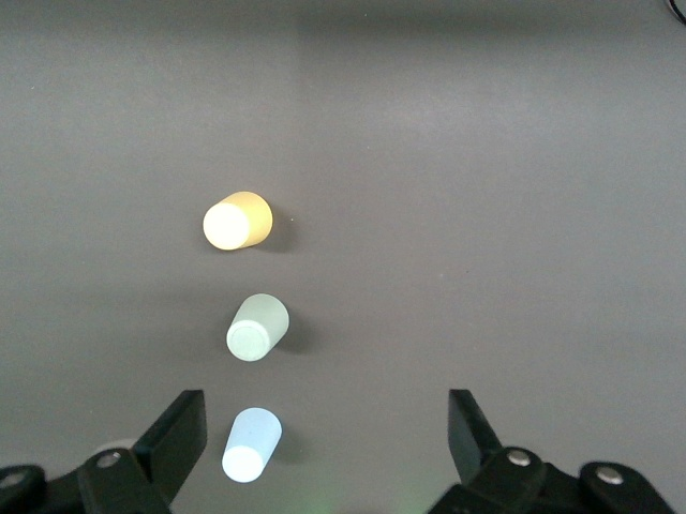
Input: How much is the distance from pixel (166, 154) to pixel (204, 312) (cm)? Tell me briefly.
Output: The segment joining pixel (166, 154) and pixel (204, 312) has a length of 23 cm.
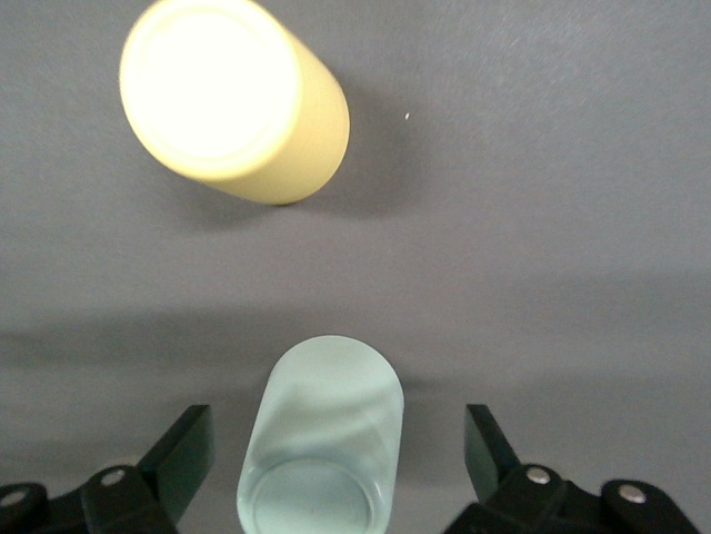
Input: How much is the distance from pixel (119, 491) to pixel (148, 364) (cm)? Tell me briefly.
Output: The segment joining pixel (119, 491) and pixel (148, 364) has a length of 14 cm.
